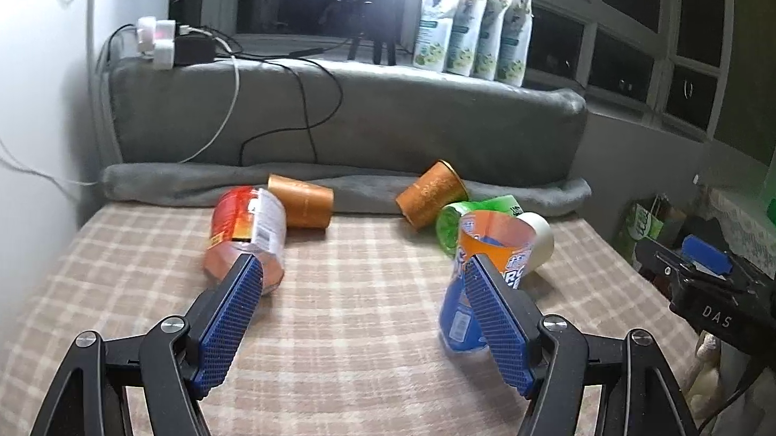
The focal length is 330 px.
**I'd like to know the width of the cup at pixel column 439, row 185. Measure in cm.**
5.0

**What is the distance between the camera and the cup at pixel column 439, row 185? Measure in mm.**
418

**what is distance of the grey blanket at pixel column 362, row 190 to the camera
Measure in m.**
0.460

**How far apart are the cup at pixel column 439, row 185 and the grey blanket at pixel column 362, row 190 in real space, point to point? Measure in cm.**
10.8

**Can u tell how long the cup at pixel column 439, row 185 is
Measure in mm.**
87

